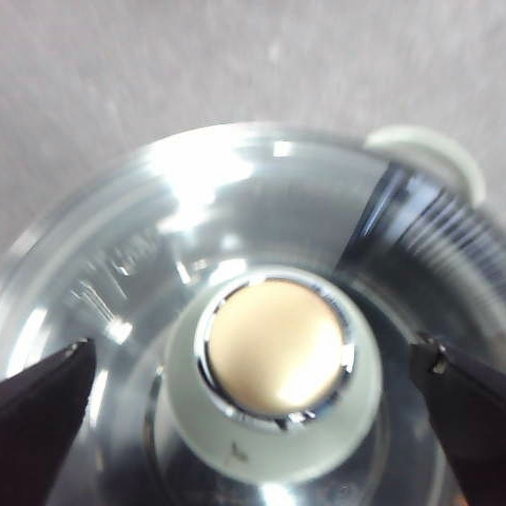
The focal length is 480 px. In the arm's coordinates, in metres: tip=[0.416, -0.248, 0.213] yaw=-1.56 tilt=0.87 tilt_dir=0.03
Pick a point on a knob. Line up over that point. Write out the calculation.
Knob: at (274, 357)
Where the gripper would land: (255, 352)
Gap right in the picture ≈ 0.005 m
Gap up in the picture ≈ -0.002 m
Picture right, in the arm's axes = (cos(yaw), sin(yaw)) = (cos(-1.56), sin(-1.56)) = (0.011, -1.000)
Picture up, in the arm's axes = (-sin(yaw), cos(yaw)) = (1.000, 0.011)
Move = gap right × picture right + gap up × picture up = 0.005 × (0.011, -1.000) + (-0.002) × (1.000, 0.011) = (-0.002, -0.005) m
New position = tip + move = (0.416, -0.248) + (-0.002, -0.005) = (0.414, -0.253) m
Distance to move = √((-0.002)² + (-0.005)²) = 0.005 m
Already lined up (within 0.02 m)? 0.005 < 0.02, so yes
